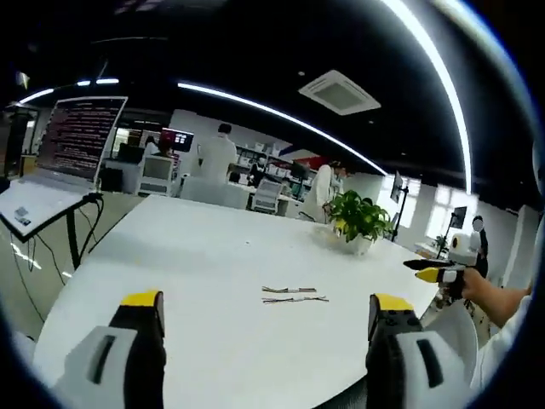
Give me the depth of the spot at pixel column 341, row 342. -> Roughly 269 millimeters.
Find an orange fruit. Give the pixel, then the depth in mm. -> I can't answer that: there isn't an orange fruit in the photo.
